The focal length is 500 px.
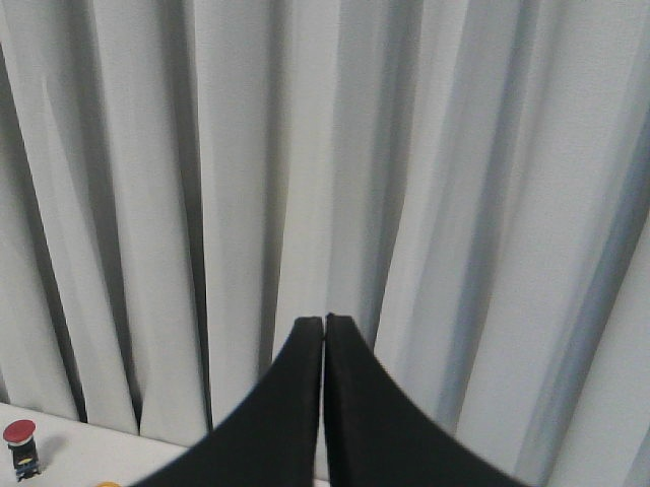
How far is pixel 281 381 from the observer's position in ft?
0.272

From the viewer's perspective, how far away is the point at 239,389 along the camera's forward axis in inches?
26.42

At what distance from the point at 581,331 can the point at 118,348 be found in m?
0.594

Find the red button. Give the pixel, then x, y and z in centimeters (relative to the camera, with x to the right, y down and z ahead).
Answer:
(20,433), at (-40.1, 26.9, 67.1)

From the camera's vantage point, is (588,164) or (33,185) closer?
(588,164)

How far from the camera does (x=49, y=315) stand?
2.379 feet

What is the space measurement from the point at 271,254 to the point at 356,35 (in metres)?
0.277

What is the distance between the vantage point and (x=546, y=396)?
1.925ft

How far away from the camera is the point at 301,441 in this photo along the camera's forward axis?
0.066 meters

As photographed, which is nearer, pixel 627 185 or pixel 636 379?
pixel 627 185

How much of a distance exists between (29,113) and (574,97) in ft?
1.857

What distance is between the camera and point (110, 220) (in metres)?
0.668

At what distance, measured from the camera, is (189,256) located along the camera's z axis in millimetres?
635

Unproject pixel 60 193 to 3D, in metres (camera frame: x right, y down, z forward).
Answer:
(-0.310, -0.046, 0.599)

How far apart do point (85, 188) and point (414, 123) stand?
0.399 metres

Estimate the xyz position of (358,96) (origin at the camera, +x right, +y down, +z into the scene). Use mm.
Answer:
(35, -132, 490)

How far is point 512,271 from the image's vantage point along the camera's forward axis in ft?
1.728

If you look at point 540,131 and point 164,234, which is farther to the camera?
point 164,234
